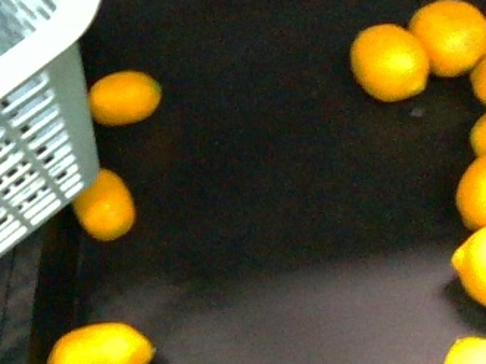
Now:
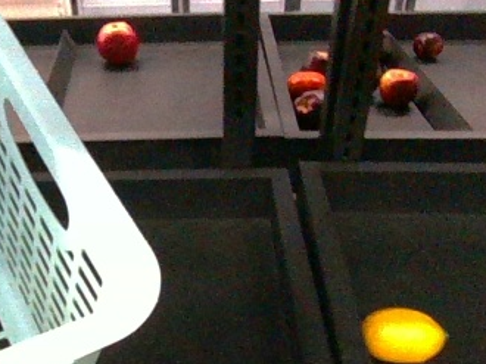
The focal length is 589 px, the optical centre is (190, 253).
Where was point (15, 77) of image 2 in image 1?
out of view
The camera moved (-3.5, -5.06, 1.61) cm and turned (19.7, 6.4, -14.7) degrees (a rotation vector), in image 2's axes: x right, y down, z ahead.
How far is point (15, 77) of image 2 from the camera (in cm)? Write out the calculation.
In image 1: out of view, so can't triangulate
Estimated depth ~ 35.2 cm
